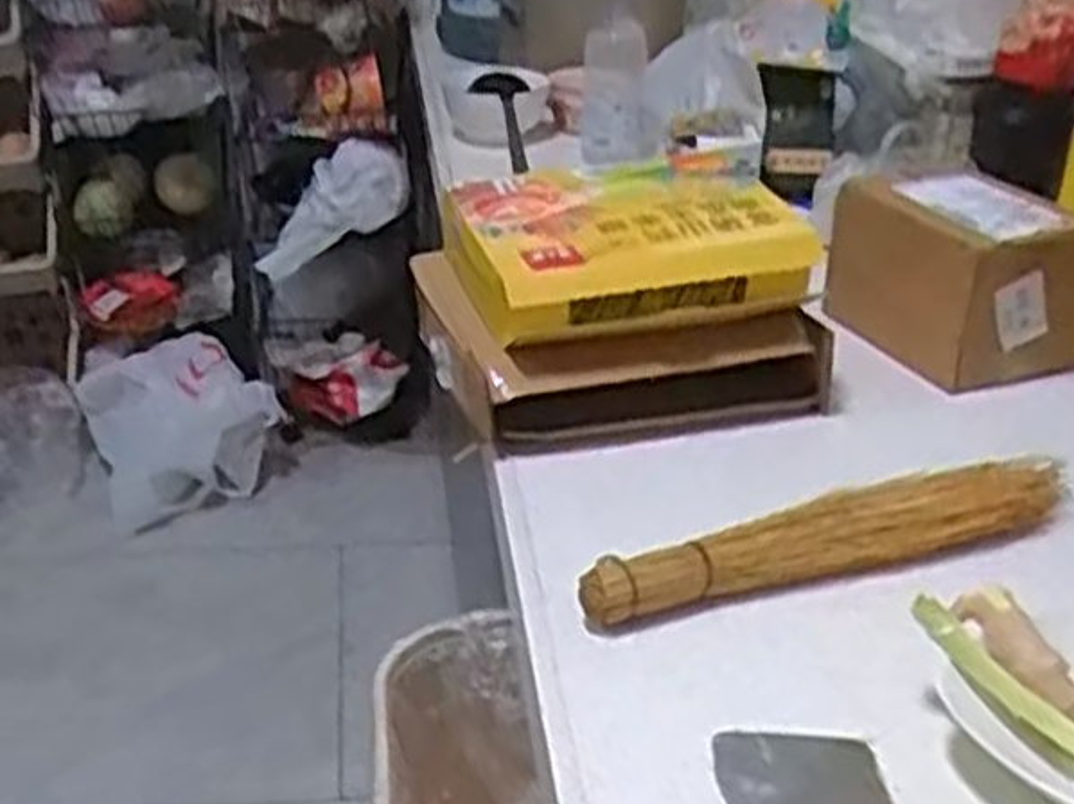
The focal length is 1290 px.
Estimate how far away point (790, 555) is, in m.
0.79
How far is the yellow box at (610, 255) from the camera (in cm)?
100.7
